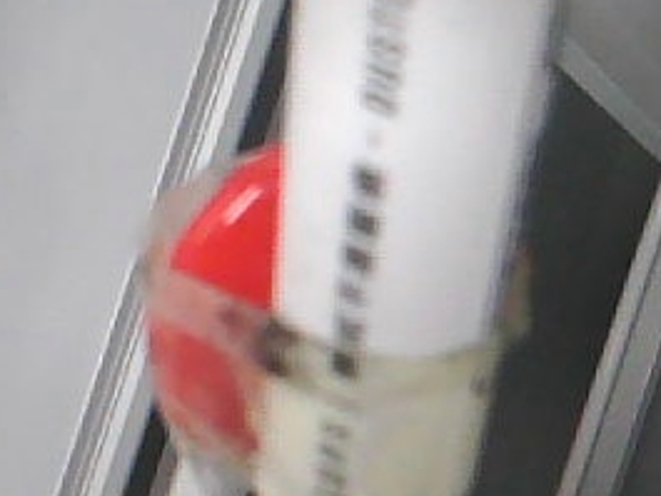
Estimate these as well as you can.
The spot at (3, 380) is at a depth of 26.4 centimeters.
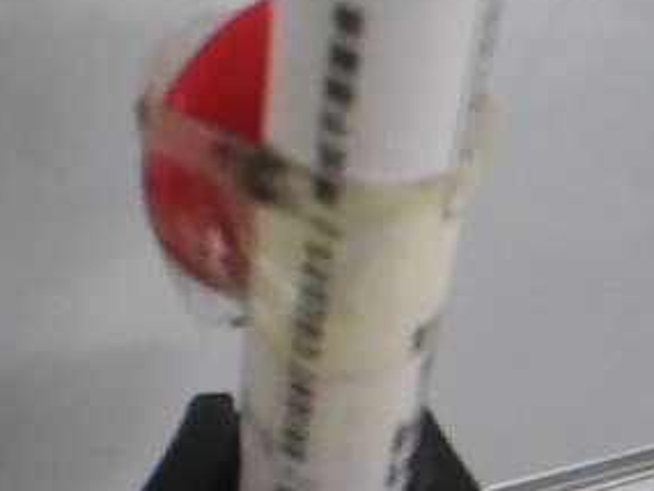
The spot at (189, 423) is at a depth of 10.7 centimeters.
